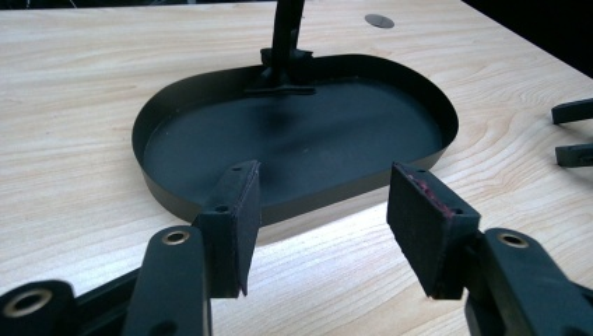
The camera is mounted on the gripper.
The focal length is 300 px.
Can you tell me which is farther away, pixel (x=41, y=24) or pixel (x=42, y=192)? Pixel (x=41, y=24)
Tell me the distance from the viewpoint to pixel (x=294, y=224). Around 0.227 metres
For this image, determine the depth of pixel (x=505, y=31). Around 0.540 metres
Depth check: which is nearer the camera, pixel (x=333, y=21) or pixel (x=432, y=254)? Pixel (x=432, y=254)
At what distance from the camera does pixel (x=113, y=21) appear? Around 0.373 metres
how far apart pixel (x=505, y=31) and pixel (x=113, y=21) Around 0.627 metres
